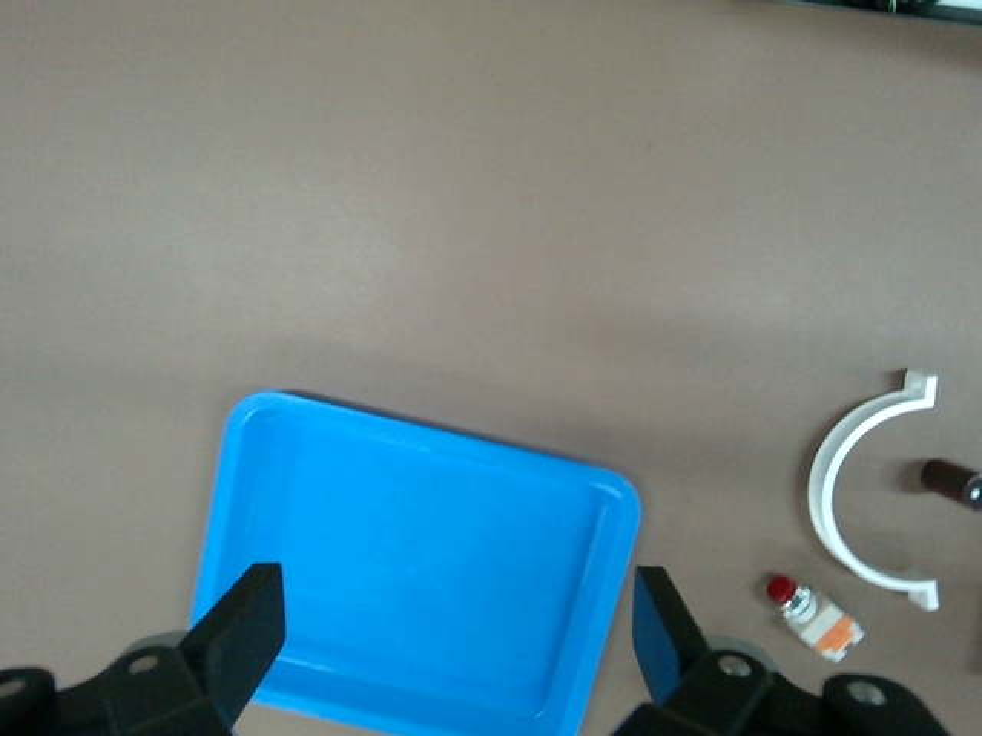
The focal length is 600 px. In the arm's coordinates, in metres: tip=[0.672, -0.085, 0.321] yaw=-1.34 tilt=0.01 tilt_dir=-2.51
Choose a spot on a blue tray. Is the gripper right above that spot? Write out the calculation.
Blue tray: pixel (454, 563)
Going straight down, the gripper lands at: (482, 412)
Offset right in the picture ≈ -0.025 m
Offset up in the picture ≈ -0.130 m
Picture right, in the arm's axes = (cos(yaw), sin(yaw)) = (cos(-1.34), sin(-1.34)) = (0.229, -0.973)
Picture up, in the arm's axes = (-sin(yaw), cos(yaw)) = (0.973, 0.229)
Move = offset right · picture right + offset up · picture up = -0.025 · (0.229, -0.973) + (-0.130) · (0.973, 0.229) = (-0.132, -0.005) m
Target = tip + move = (0.672, -0.085) + (-0.132, -0.005) = (0.540, -0.090) m
Distance to move = √((-0.132)² + (-0.005)²) = 0.132 m
Lined up (within 0.02 m)? 0.132 ≥ 0.02, so no
